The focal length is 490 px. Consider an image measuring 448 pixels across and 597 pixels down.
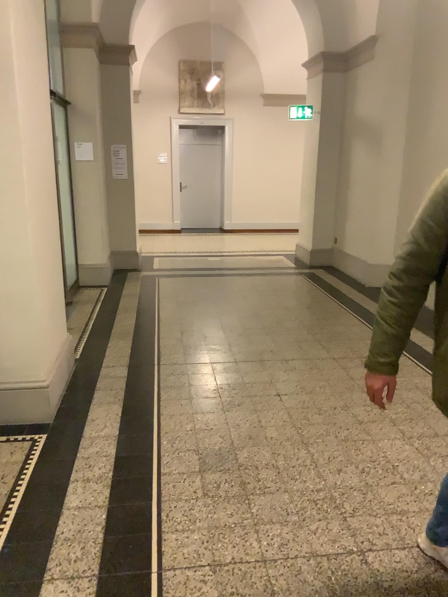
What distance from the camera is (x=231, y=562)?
1937 mm

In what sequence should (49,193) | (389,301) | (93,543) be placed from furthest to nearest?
(49,193), (93,543), (389,301)

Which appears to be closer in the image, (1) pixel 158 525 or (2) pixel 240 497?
(1) pixel 158 525

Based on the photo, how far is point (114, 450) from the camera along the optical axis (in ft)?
8.81

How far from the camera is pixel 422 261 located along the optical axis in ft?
4.87

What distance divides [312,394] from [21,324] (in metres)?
1.93

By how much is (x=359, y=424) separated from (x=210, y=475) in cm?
103

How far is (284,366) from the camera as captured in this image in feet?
12.6

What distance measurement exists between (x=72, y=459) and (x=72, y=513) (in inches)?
16.8

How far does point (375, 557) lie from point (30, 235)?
234 cm

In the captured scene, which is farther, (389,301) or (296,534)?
(296,534)

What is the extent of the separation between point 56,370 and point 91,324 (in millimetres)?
1554

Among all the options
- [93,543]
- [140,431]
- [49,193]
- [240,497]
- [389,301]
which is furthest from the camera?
[49,193]

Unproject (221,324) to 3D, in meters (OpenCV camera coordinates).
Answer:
(-0.01, 0.31, 4.80)

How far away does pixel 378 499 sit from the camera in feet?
7.59

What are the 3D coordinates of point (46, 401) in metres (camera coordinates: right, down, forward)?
(-1.07, 0.66, 2.99)

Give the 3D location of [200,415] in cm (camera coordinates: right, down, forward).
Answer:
(-14, 76, 307)

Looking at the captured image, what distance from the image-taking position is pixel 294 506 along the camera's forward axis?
2.25 metres

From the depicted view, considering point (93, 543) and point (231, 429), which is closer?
point (93, 543)

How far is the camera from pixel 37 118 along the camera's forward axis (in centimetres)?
287

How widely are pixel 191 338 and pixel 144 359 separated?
2.02 feet

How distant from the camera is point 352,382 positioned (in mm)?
3576

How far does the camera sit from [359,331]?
4758 millimetres
